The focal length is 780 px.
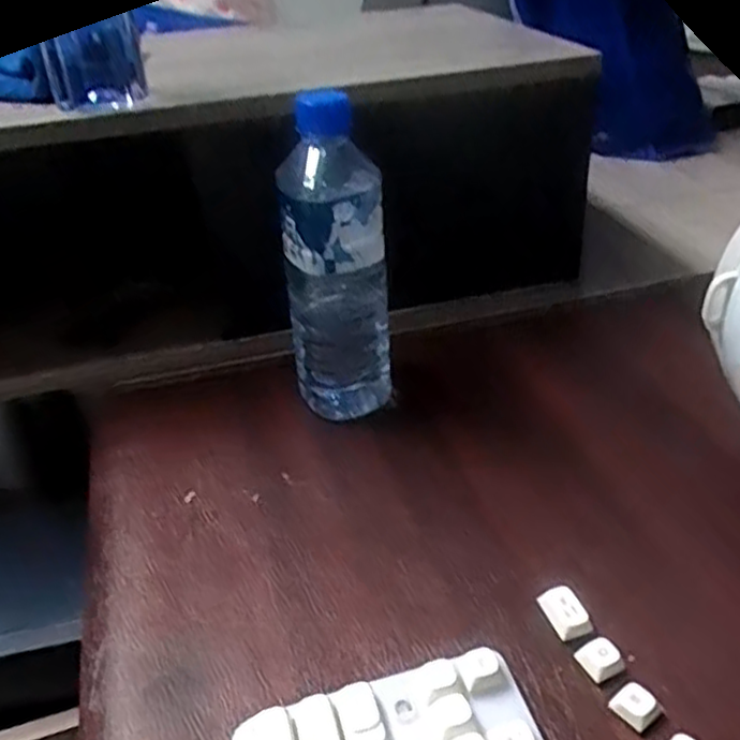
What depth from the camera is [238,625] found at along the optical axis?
1.335 feet

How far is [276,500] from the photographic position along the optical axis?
48.8cm

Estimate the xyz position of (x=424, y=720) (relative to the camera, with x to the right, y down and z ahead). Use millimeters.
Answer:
(24, 153, 341)

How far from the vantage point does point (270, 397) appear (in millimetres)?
600

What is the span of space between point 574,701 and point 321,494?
0.202 m

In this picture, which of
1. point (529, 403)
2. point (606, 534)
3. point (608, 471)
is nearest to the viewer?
point (606, 534)

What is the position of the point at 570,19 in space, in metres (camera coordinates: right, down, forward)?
(0.246, -0.430, 0.957)

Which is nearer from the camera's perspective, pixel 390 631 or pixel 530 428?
pixel 390 631

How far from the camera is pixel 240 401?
24.24 inches

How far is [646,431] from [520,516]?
0.134 metres

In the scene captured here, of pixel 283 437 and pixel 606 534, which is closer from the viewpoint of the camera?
pixel 606 534

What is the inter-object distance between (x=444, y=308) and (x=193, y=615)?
0.335m

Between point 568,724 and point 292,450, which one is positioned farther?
point 292,450

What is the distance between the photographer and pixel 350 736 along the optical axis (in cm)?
33.1

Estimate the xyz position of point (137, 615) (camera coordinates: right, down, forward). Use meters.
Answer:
(-0.127, 0.134, 0.426)

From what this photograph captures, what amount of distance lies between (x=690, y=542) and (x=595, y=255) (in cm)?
33.5

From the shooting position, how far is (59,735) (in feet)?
1.805

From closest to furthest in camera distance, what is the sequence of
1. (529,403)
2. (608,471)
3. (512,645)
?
(512,645)
(608,471)
(529,403)

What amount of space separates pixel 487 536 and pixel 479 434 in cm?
8.7

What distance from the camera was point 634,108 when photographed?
1002 millimetres

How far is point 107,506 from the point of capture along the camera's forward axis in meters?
0.508

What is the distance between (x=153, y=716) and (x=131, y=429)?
0.959 feet

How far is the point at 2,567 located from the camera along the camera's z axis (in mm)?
619
